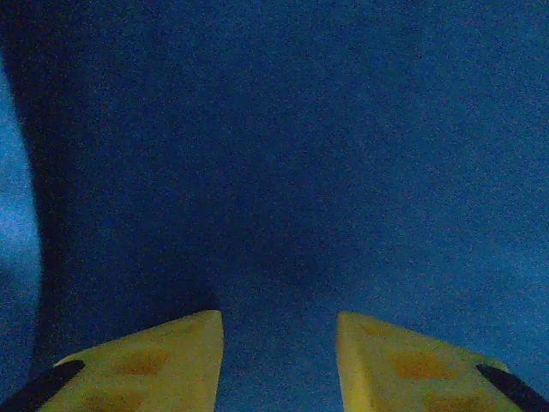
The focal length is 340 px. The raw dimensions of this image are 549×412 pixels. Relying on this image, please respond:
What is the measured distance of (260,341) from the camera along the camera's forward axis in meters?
0.100

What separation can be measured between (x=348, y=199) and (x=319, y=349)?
50 mm

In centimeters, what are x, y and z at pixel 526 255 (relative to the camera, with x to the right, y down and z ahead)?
(8.9, 1.8, 11.7)

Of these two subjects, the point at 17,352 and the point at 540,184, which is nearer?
the point at 17,352

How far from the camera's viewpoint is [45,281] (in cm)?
7.9

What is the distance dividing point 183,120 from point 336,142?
1.53 inches

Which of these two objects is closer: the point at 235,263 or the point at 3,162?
the point at 3,162

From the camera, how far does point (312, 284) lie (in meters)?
0.099

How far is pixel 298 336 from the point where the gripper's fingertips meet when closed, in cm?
1.4

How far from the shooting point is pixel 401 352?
0.070 meters

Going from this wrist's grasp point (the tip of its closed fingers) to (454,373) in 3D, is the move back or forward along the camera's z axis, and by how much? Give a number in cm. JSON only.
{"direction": "back", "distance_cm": 3.2}

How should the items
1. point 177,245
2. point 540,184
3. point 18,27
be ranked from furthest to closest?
1. point 540,184
2. point 177,245
3. point 18,27

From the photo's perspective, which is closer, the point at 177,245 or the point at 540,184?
the point at 177,245

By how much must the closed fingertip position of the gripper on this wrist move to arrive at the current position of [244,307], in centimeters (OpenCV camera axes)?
(-1.0, -0.5, 0.2)

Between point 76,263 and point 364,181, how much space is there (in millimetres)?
76

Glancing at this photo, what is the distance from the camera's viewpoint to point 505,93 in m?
0.095

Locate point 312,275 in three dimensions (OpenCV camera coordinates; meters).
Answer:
(0.011, 0.021, 0.098)

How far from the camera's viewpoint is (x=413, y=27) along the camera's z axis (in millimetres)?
83

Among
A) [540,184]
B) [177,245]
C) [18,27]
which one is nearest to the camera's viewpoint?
[18,27]

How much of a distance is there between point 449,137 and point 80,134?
3.75 inches

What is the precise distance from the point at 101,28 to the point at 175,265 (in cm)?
5.6

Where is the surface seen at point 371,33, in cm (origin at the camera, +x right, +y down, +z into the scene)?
(2.4, -4.2, 8.1)

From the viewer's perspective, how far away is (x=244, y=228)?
88 mm

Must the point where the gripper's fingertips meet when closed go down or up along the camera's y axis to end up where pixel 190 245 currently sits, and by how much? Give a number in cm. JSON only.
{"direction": "up", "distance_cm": 2.4}

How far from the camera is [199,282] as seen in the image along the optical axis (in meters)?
0.089

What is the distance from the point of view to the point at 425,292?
111 mm

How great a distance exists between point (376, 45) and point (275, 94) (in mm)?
28
